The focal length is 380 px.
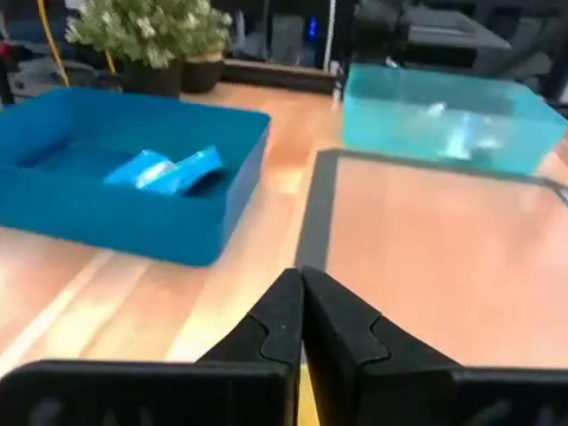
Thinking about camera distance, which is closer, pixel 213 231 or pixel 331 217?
pixel 213 231

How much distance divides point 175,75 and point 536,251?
1.567ft

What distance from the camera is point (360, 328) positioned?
69 mm

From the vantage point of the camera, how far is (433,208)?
15.92 inches

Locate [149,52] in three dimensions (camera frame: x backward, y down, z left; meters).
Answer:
(-0.455, -0.196, 0.165)

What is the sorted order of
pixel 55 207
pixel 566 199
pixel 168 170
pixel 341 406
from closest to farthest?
pixel 341 406
pixel 55 207
pixel 168 170
pixel 566 199

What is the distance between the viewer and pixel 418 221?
0.382 m

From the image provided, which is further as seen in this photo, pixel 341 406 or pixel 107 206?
pixel 107 206

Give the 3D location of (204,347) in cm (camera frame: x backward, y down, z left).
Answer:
(-23.7, 8.5, 5.1)

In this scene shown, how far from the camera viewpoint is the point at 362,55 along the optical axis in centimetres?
66.3

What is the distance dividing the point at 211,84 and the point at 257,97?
0.273 ft

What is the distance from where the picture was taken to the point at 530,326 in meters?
0.282

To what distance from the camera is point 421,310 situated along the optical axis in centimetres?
28.4

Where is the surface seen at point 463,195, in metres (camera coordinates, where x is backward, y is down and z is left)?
(-0.434, -0.019, -0.194)

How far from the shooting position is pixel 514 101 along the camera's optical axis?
0.602 meters

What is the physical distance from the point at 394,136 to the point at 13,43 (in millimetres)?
3965

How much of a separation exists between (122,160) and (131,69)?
5.99 inches

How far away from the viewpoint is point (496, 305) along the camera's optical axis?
0.296 metres

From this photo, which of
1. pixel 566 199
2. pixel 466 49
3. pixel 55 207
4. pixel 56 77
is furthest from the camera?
pixel 56 77

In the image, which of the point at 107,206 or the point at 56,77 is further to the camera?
the point at 56,77

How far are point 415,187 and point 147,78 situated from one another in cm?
38.0

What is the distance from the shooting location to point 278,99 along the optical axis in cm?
66.7

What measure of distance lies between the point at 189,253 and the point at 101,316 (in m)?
0.076
